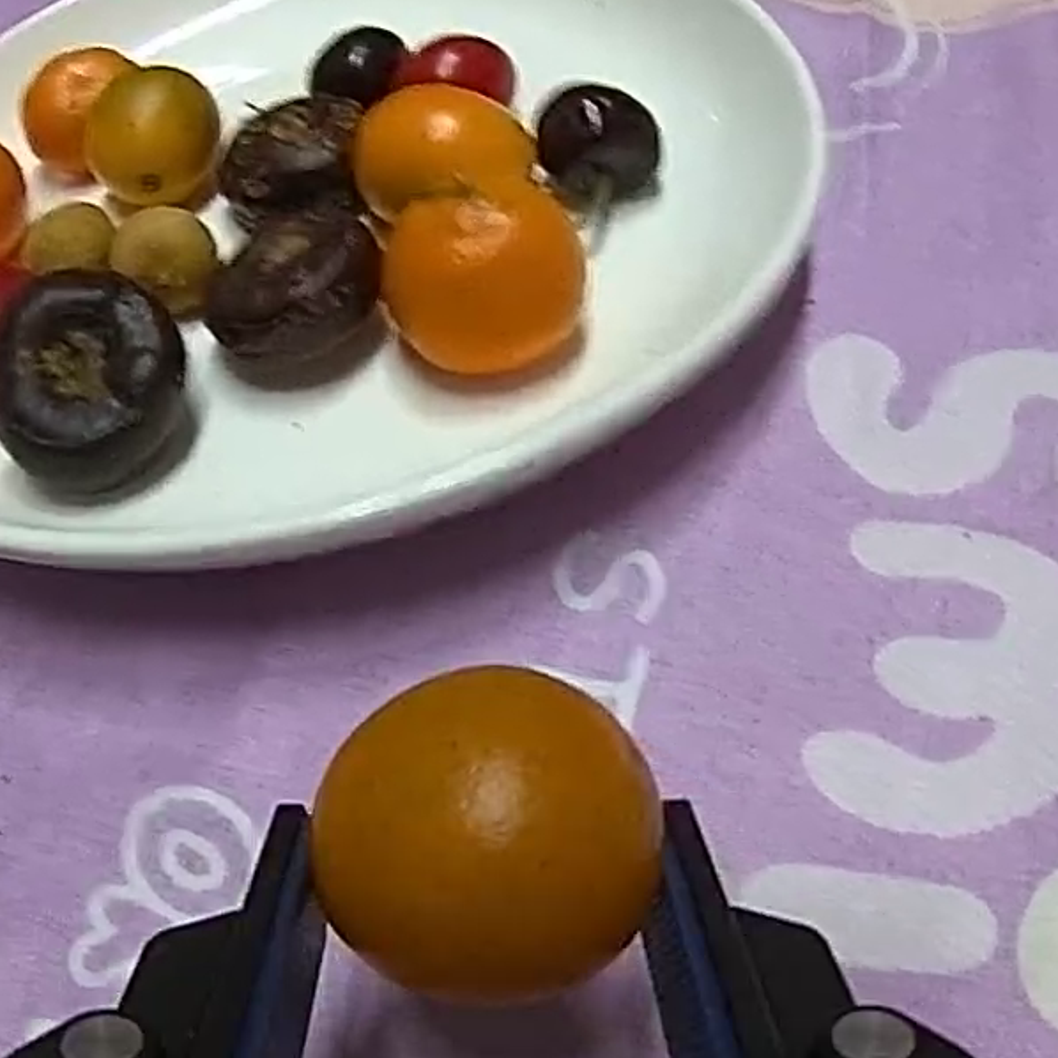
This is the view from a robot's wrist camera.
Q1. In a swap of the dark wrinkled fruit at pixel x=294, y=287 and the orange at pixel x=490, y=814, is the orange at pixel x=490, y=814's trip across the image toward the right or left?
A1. Left.

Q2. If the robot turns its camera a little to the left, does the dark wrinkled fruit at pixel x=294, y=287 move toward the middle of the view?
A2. Yes.

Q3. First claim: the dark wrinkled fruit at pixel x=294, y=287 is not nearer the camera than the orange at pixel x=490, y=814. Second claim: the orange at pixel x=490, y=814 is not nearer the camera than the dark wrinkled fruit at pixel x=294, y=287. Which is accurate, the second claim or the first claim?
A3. The first claim.

